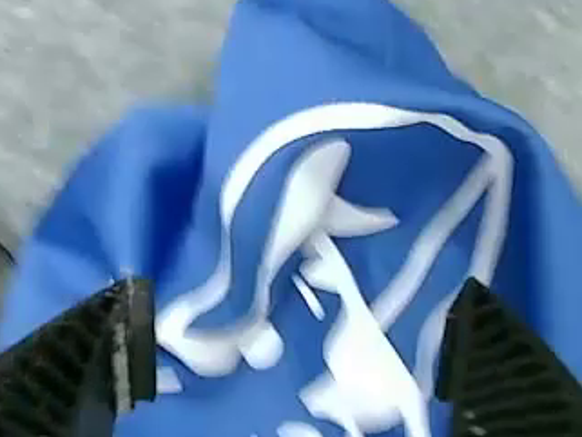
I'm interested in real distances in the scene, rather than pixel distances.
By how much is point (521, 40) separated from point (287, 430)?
0.149 metres

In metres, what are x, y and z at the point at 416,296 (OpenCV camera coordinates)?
(0.038, 0.024, 0.262)

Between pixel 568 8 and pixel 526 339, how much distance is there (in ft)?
0.671

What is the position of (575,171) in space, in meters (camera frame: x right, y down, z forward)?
(0.095, -0.016, 0.292)

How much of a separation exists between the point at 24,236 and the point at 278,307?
8.0 cm

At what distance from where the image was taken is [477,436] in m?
0.098

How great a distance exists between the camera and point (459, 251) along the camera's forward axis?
0.264 m

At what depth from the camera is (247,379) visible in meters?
0.251

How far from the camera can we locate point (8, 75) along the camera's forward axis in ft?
0.780

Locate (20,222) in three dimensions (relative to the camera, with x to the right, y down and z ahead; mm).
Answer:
(-80, 1, 239)

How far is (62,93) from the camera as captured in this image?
0.772ft

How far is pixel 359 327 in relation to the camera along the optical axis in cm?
25.4

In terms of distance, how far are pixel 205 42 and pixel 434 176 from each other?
0.081m

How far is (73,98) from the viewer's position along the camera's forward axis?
23.6cm

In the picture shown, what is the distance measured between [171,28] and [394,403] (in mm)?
130

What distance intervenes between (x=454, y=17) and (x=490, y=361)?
18.6 centimetres

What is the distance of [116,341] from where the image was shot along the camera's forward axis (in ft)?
0.387

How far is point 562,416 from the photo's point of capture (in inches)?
4.00
